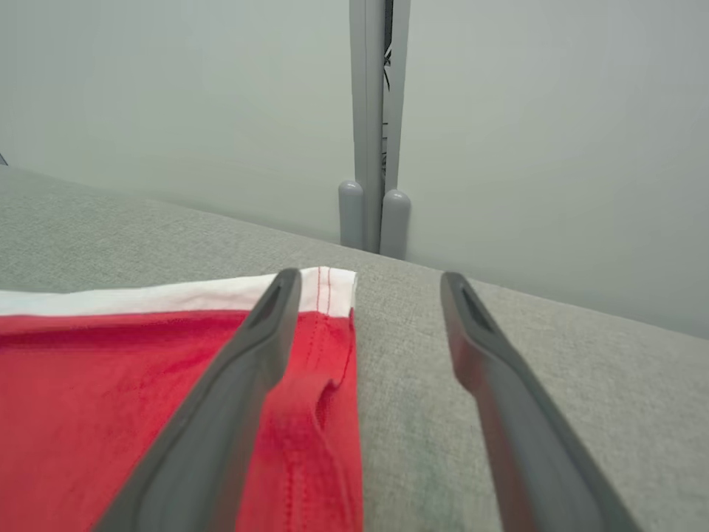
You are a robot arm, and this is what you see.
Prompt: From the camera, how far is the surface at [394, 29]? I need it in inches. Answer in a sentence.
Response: The estimated depth of the surface at [394, 29] from the camera is 14.2 inches.

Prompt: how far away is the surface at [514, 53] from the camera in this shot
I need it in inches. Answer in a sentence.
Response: The depth of the surface at [514, 53] is 13.0 inches.

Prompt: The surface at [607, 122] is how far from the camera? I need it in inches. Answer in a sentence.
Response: From the viewpoint of this photo, the surface at [607, 122] is 13.1 inches away.

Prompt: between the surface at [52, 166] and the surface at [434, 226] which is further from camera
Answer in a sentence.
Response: Between the surface at [52, 166] and the surface at [434, 226], the greater distance from the camera belongs to the surface at [52, 166].

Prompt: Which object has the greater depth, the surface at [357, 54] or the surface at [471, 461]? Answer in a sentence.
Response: Comparing the surface at [357, 54] with the surface at [471, 461], the object at greater depth is the surface at [357, 54].

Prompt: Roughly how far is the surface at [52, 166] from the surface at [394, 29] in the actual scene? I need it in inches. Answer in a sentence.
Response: Measured point to point, the surface at [52, 166] and the surface at [394, 29] are 31.9 inches apart.

